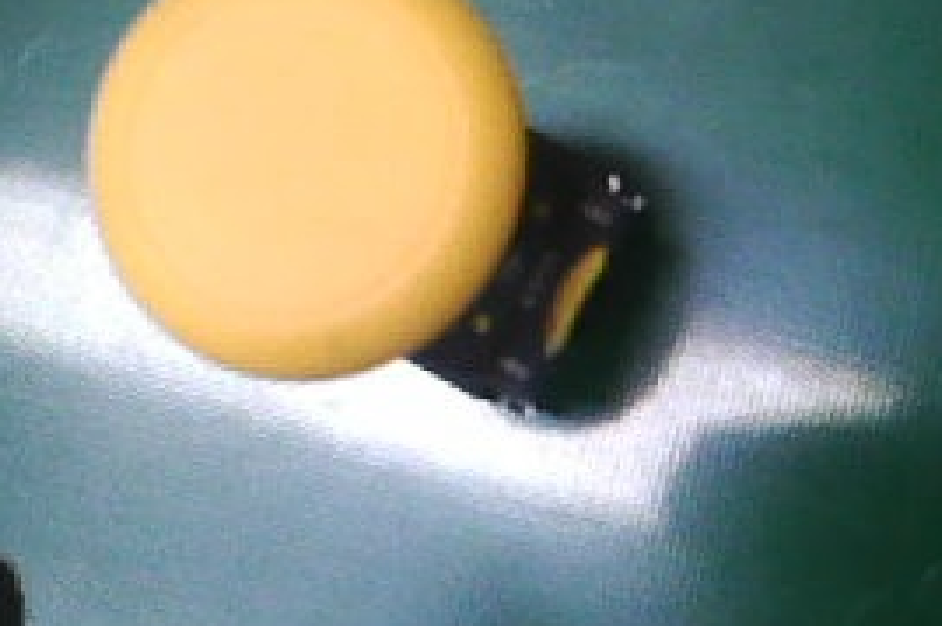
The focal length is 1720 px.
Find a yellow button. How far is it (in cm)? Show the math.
Position in the image: (302, 152)
Opposite edges: (89, 157), (527, 157)
Size in pixels = 527 − 89 = 438 px
Real size ≈ 3.7 cm
Depth = focal length × real size ÷ size in pixels = 1720 × 3.7 ÷ 438 = 14.5 cm
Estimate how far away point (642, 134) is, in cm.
21.5
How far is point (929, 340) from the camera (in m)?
0.207
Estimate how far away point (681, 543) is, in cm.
20.8
